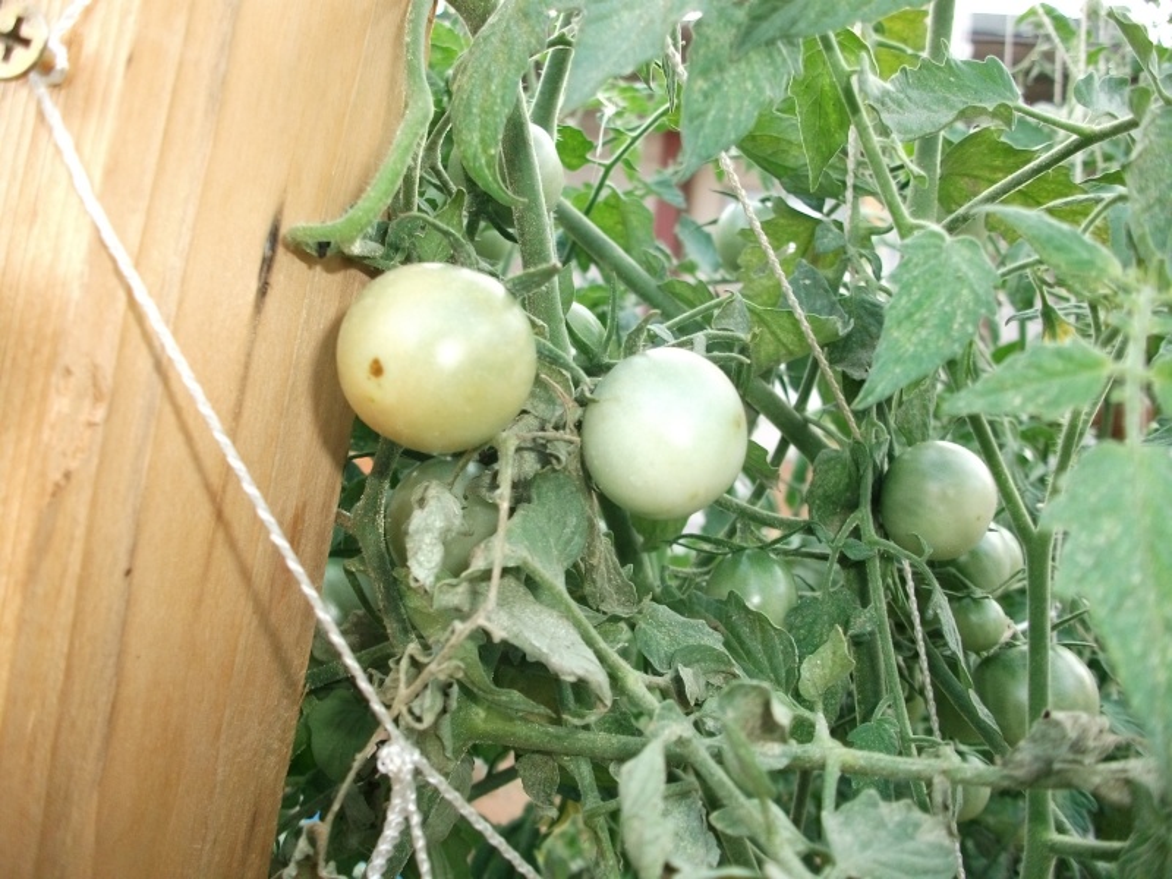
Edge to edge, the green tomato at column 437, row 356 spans 0.031 m.
